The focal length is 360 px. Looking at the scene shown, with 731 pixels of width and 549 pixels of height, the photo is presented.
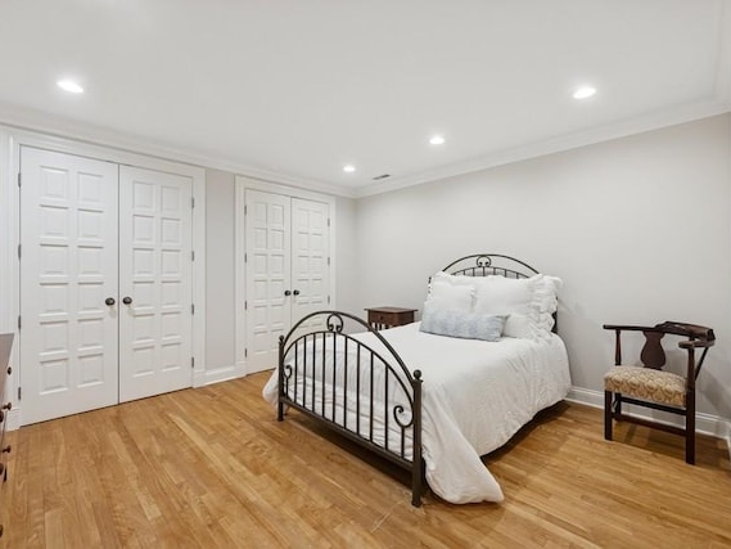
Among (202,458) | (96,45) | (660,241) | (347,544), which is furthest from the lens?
(660,241)

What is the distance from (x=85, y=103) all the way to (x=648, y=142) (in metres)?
4.37

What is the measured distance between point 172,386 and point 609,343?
4126 mm

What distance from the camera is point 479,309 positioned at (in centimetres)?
322

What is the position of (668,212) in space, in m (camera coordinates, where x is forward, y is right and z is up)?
(2.80, 2.37, 0.48)

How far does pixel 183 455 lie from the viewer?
7.74ft

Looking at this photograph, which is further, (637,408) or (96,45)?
(637,408)

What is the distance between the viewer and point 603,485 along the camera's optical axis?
204 cm

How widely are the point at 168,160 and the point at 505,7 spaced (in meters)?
3.22

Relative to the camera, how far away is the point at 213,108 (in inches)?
106

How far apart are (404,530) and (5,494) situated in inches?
85.1

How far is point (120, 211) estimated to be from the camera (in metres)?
3.24

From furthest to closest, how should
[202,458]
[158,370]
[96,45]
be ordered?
1. [158,370]
2. [202,458]
3. [96,45]

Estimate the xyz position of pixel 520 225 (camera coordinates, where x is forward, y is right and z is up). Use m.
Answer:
(3.65, 1.58, 0.50)

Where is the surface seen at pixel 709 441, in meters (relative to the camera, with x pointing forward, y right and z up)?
(2.53, 2.43, -1.18)

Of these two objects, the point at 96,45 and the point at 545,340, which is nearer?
the point at 96,45

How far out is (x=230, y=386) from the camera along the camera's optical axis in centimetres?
377

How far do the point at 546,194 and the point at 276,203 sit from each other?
9.94ft

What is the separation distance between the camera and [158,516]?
1.78 metres

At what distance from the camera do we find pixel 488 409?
2.21m

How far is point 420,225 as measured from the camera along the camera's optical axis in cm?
454

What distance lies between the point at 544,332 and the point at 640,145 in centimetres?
171
